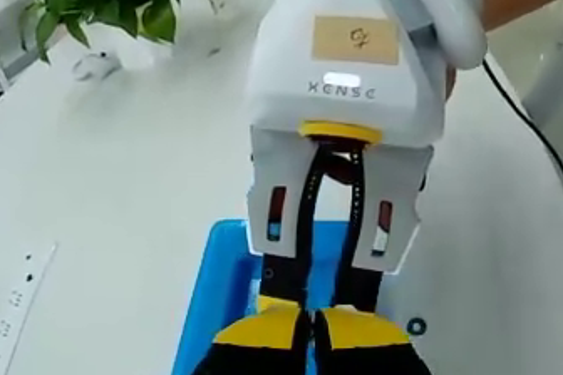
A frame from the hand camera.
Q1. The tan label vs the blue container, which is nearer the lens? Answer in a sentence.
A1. In the comparison between the tan label and the blue container, the closer to the camera is the tan label.

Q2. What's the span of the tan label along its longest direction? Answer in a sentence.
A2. The length of the tan label is about 2.5 centimetres.

